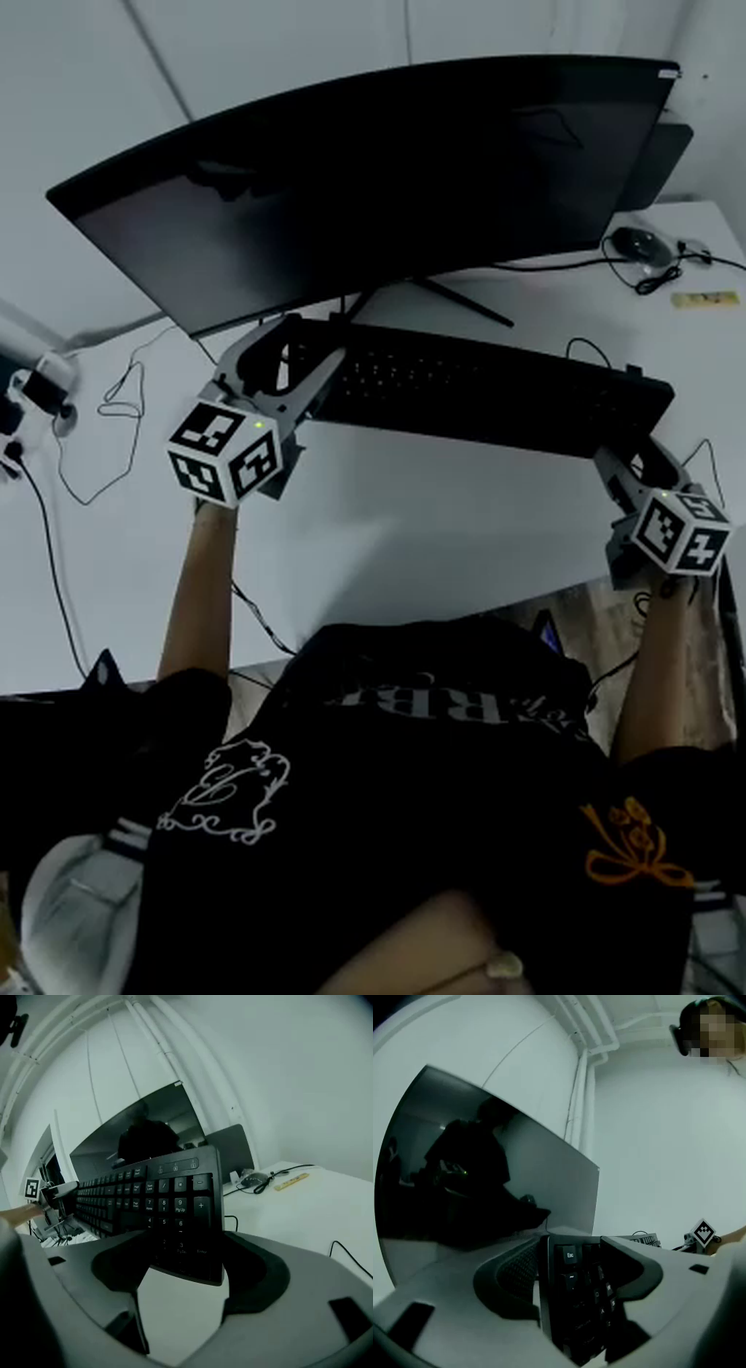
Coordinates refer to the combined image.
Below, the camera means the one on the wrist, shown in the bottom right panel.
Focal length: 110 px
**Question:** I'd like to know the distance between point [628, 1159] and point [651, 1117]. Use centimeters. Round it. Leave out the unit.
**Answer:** 46

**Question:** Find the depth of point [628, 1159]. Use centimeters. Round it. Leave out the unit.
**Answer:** 80

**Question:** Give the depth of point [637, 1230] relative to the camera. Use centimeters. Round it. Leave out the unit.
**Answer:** 68

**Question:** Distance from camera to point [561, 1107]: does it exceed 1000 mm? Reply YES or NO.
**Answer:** NO.

